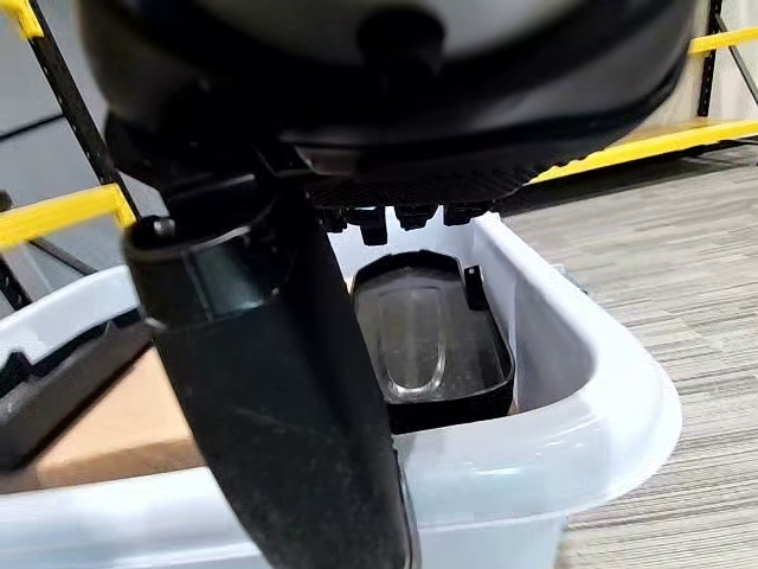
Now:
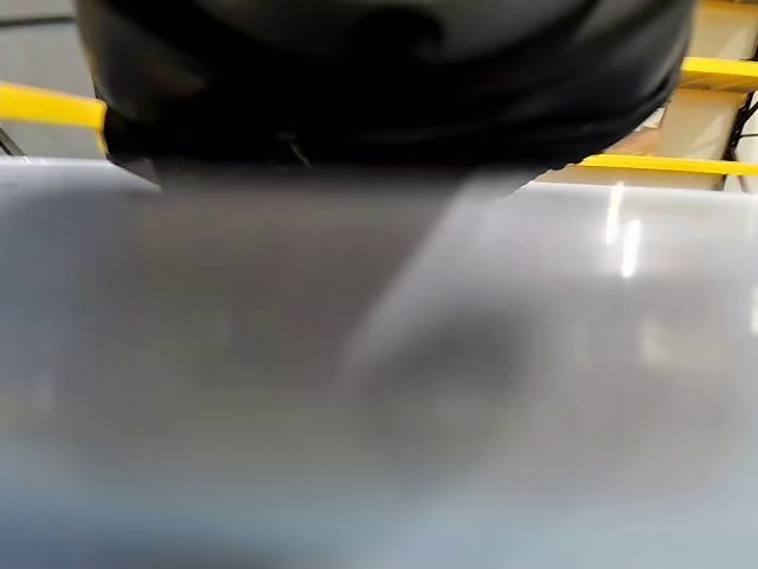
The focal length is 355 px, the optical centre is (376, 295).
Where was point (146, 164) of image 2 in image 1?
on the gripper
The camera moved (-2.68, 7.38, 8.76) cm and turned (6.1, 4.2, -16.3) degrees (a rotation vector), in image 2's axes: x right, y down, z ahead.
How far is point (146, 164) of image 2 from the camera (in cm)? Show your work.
Match in image 1: it moves with the camera, so can't triangulate
Depth ≈ 7.1 cm
